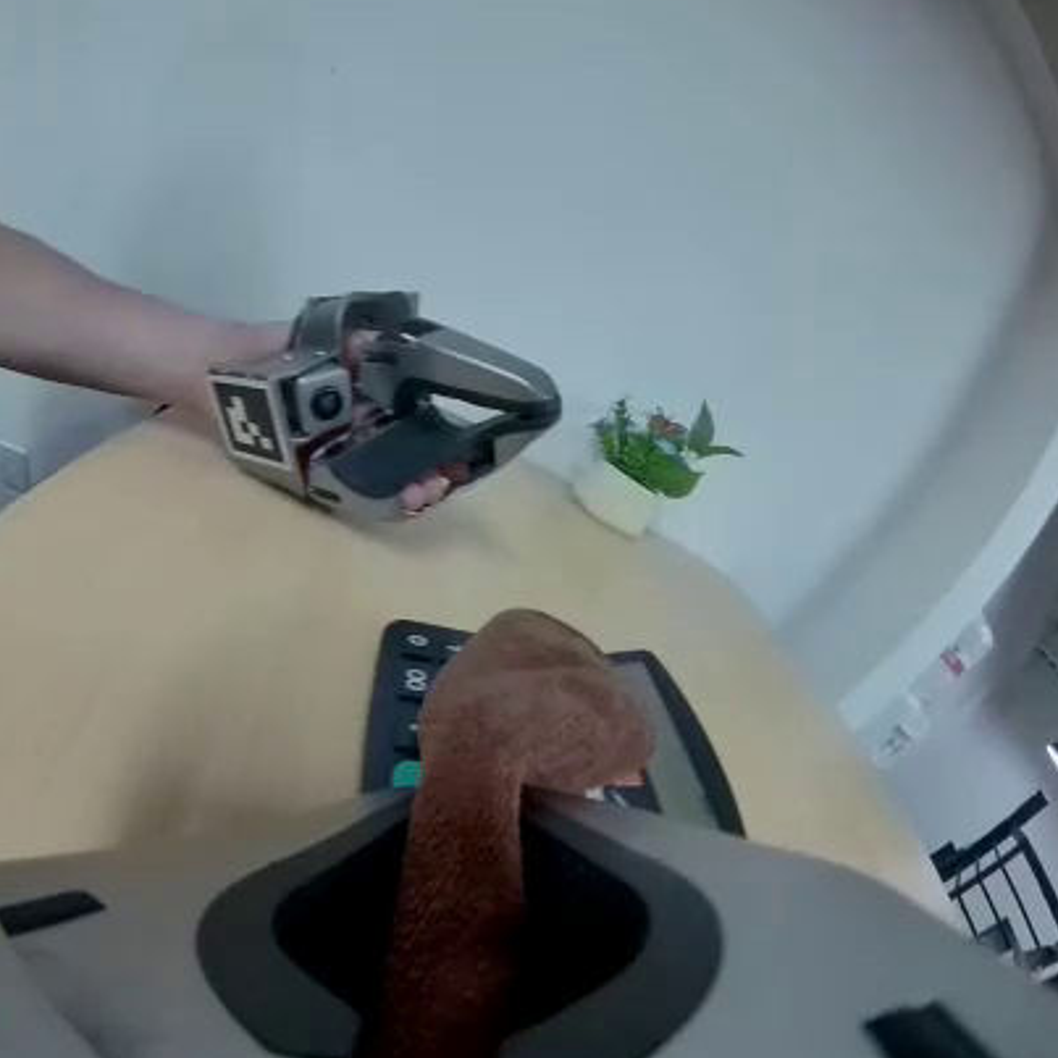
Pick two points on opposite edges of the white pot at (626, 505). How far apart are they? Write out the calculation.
Physical size: about 13.3 cm
Edges: (578, 476), (652, 521)
Size in pixels = sqrt((652 - 578)^2 + (521 - 476)^2) = 87 px
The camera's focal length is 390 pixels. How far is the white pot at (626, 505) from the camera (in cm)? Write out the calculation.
Depth = focal length * physical size / size in pixels = 390 * 13.3 / 87 = 59.6 cm
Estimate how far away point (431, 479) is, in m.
0.207
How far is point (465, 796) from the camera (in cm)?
8.0
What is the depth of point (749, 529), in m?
0.803
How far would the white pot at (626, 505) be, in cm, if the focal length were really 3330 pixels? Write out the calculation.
Depth = focal length * physical size / size in pixels = 3330 * 13.3 / 87 = 509.1 cm
